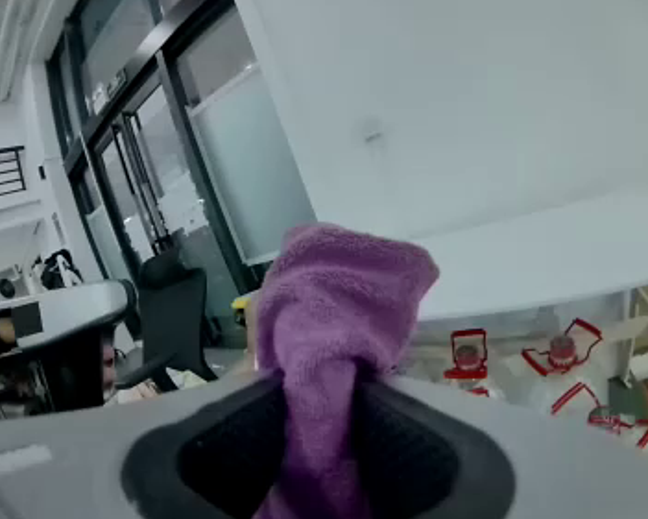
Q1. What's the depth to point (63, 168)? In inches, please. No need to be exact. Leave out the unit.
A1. 117

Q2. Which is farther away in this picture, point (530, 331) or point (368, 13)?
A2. point (368, 13)

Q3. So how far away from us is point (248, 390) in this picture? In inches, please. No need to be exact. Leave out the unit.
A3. 3

